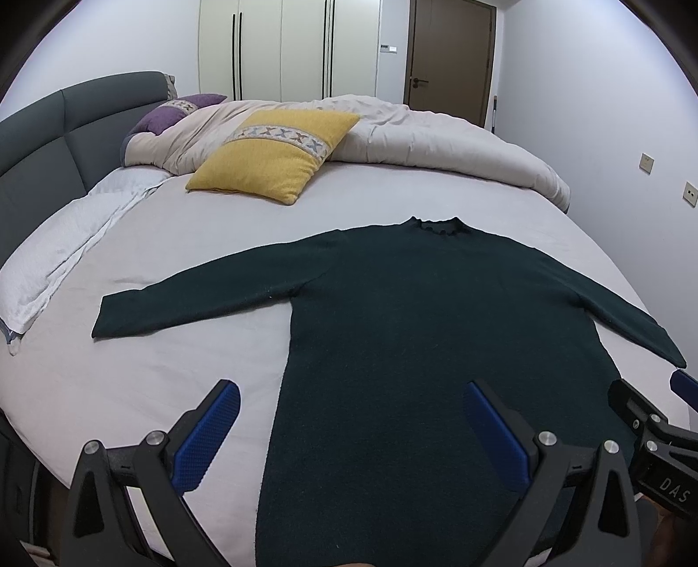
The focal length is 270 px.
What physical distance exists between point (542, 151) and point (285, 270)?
212.6 cm

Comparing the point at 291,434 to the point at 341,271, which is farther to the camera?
the point at 341,271

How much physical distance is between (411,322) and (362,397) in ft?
0.384

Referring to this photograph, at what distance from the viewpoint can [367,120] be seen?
0.885 metres

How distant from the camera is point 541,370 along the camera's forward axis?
24.9cm

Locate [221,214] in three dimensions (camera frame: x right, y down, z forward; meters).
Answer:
(-0.298, -0.165, 0.569)

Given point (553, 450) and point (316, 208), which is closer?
point (553, 450)

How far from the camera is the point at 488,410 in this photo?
83 millimetres

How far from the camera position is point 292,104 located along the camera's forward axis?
1008 mm

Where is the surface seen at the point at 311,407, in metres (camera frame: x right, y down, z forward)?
(-0.033, 0.111, 0.220)

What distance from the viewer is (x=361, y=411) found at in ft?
0.713

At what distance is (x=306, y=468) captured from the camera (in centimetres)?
17.3

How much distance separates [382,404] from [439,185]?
675 mm

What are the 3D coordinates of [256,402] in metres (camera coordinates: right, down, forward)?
(-0.095, 0.121, 0.243)

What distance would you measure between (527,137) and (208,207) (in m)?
2.308

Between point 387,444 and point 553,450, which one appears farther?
point 387,444

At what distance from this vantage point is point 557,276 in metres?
0.388

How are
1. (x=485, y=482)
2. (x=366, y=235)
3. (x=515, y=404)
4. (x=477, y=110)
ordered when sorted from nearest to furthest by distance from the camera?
(x=485, y=482)
(x=515, y=404)
(x=366, y=235)
(x=477, y=110)

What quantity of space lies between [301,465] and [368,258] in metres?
0.308

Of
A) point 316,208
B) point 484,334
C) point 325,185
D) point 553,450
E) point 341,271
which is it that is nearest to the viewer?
point 553,450

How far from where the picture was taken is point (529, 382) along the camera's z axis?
0.239 meters

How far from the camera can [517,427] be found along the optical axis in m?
0.068

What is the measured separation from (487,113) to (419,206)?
2.528 m
